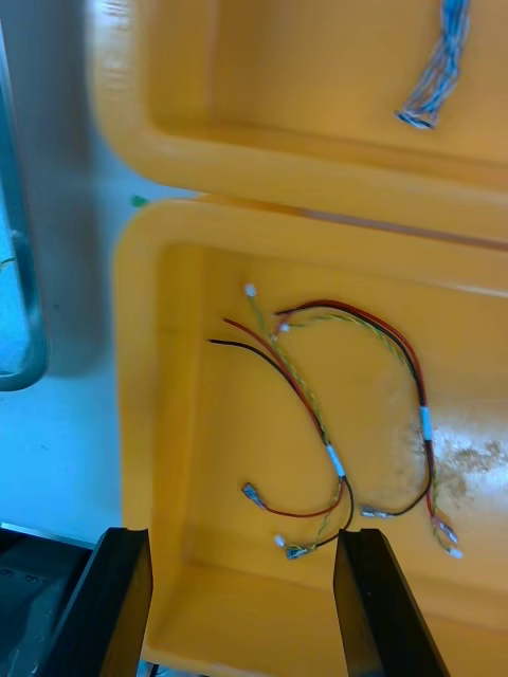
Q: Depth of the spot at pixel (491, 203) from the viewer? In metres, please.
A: 0.122m
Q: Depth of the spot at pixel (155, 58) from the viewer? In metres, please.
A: 0.121m
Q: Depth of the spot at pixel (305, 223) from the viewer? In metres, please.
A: 0.131m
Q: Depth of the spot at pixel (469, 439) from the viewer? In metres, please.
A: 0.235m
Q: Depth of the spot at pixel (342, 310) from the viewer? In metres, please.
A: 0.208m
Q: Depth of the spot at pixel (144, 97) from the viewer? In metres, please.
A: 0.122m
